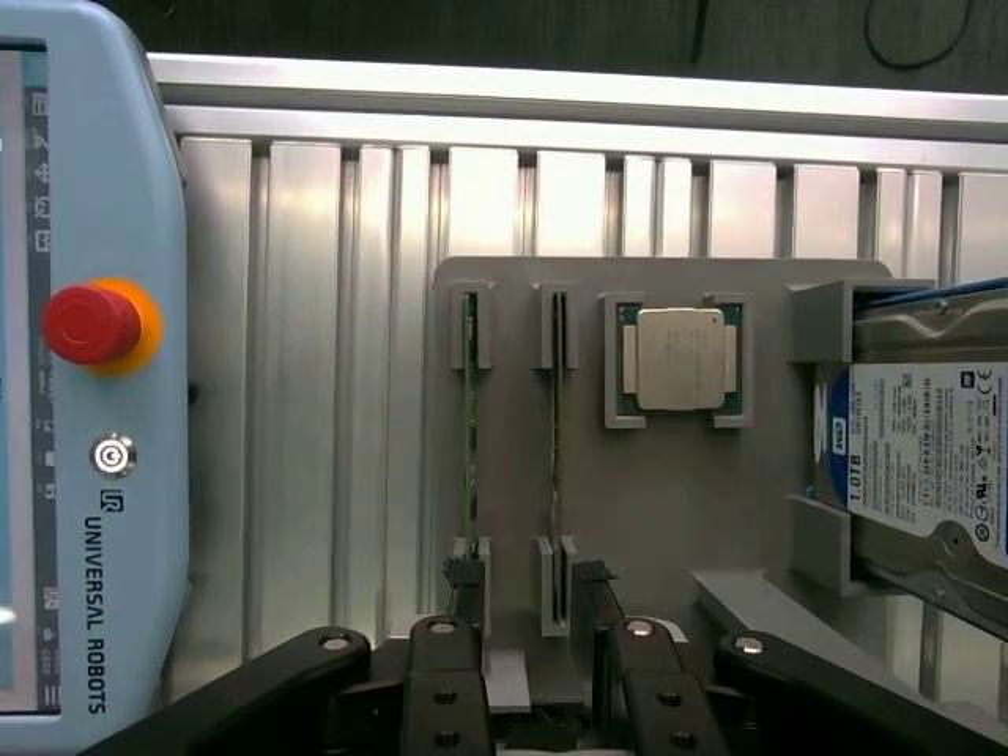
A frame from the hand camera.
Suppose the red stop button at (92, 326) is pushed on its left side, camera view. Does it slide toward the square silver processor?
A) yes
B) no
A)
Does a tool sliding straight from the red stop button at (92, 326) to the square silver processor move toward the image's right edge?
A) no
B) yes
B)
